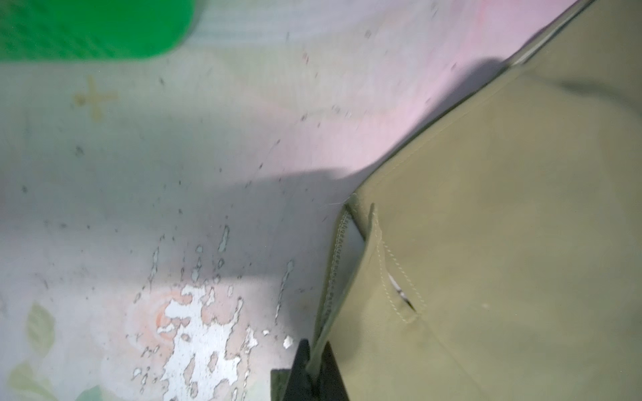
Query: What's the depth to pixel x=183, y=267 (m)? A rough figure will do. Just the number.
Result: 0.14
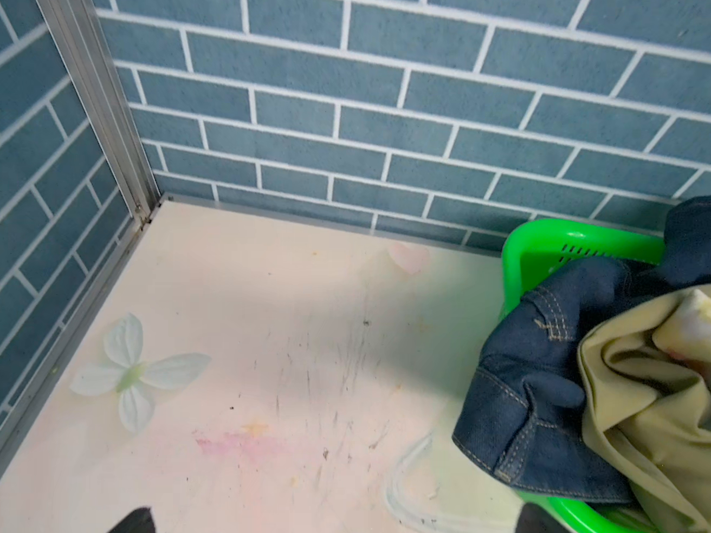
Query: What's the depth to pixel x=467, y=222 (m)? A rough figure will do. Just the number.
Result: 0.48
